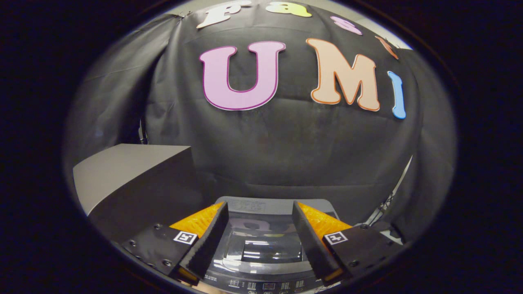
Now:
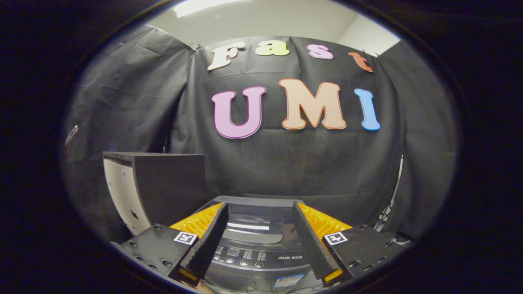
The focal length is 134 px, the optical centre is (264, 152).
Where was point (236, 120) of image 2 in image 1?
[238, 84]
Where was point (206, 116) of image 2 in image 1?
[192, 81]
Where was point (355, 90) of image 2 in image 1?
[388, 72]
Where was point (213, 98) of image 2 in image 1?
[202, 56]
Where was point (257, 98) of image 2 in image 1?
[272, 56]
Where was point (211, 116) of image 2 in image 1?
[198, 80]
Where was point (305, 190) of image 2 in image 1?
[324, 180]
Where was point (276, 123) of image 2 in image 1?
[299, 91]
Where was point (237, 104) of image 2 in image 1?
[239, 62]
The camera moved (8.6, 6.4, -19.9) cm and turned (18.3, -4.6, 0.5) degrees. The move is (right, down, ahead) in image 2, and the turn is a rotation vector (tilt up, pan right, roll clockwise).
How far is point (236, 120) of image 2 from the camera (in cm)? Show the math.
Same point in image 1: (238, 84)
Lens distortion: too large to triangulate
Estimated depth ≈ 64.6 cm
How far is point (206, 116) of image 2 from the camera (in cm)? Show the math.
Same point in image 1: (192, 81)
Lens distortion: too large to triangulate
Estimated depth ≈ 68.7 cm
